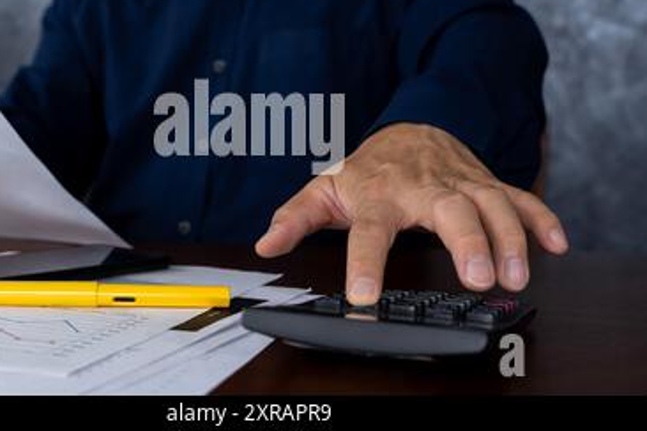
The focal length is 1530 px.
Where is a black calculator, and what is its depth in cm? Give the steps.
Location: (395, 322)
Endpoints: (243, 322), (532, 315)
Size in the image = sqrt((532 - 243)**2 + (322 - 315)**2) = 289 px
Real size ~ 14.6 cm
Depth = focal length * real size / size in the image = 1530 * 14.6 / 289 = 77.3 cm
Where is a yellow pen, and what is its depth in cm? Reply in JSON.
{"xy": [99, 295], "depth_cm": 88.2}
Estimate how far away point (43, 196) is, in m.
1.162
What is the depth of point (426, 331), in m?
0.751
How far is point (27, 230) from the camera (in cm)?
123.7
